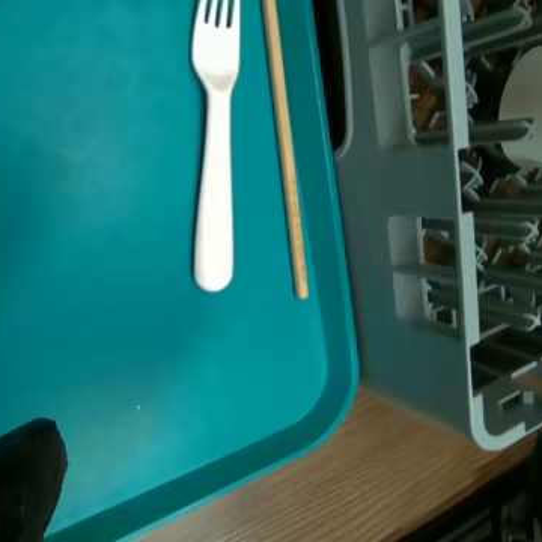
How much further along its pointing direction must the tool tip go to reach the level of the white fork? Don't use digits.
Twenty centimetres

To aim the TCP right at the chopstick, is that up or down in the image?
Up

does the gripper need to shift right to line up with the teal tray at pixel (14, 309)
No

